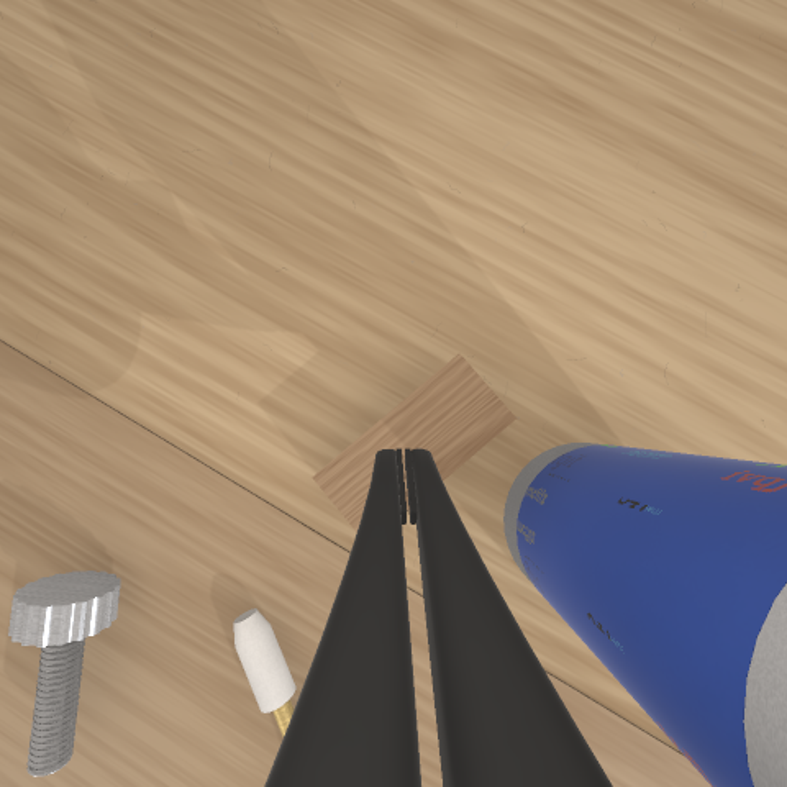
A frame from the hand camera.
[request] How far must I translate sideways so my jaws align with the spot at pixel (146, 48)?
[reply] 9.8 cm left to line up with the spot at pixel (146, 48).
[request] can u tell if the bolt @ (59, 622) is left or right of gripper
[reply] Left, no doubt.
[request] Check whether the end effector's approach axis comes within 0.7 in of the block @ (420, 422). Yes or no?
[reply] yes
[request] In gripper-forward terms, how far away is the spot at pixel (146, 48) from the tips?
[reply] 12.9 cm more.
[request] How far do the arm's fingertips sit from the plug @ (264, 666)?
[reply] 8.6 cm away.
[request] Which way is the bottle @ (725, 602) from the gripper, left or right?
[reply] Confirmed: right.
